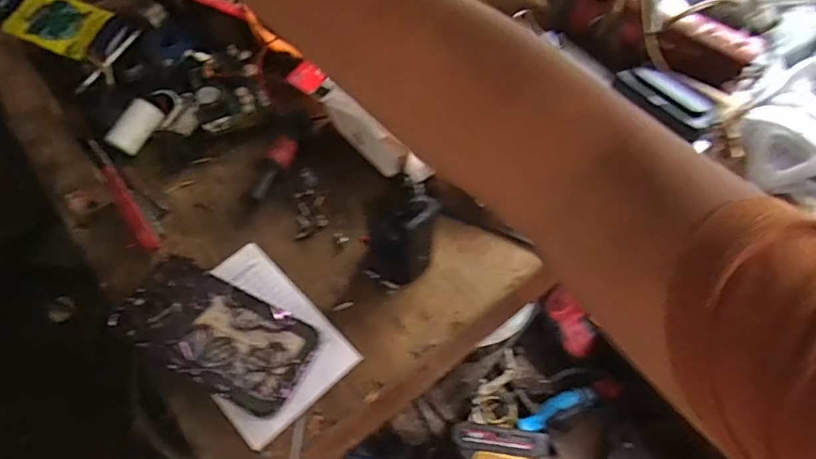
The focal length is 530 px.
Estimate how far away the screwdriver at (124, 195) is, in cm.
48.9
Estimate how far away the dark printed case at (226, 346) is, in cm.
42.7
